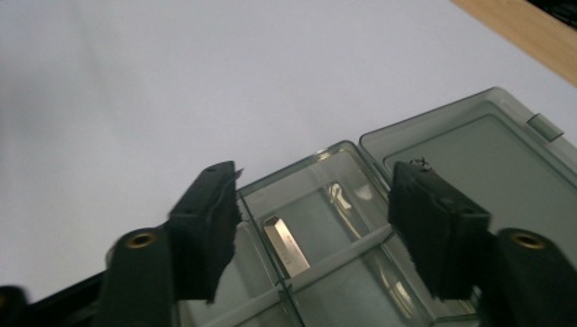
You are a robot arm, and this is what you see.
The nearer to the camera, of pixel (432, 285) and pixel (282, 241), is pixel (432, 285).
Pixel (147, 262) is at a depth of 2.4 inches.
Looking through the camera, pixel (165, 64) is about 9.8 inches away.
